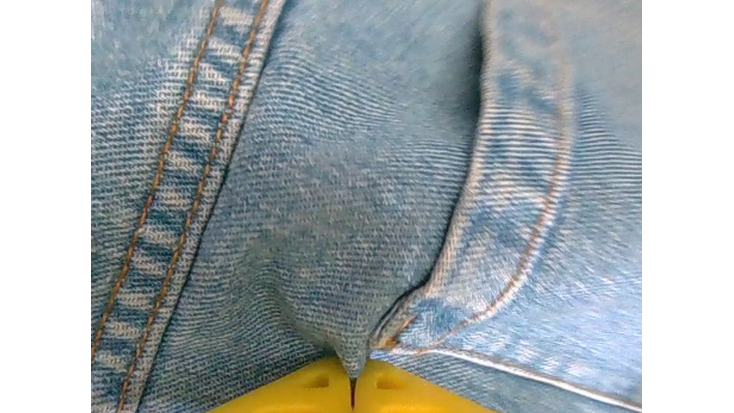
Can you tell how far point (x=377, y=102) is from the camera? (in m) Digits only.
0.085

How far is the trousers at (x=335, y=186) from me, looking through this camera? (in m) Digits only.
0.080

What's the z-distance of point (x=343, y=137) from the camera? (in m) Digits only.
0.081

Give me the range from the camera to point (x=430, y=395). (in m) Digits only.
0.075

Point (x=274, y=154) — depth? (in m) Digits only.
0.079

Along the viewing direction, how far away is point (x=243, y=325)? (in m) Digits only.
0.084

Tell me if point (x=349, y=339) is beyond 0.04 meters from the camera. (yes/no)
yes

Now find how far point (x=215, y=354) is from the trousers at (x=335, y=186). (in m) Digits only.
0.038

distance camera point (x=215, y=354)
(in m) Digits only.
0.083

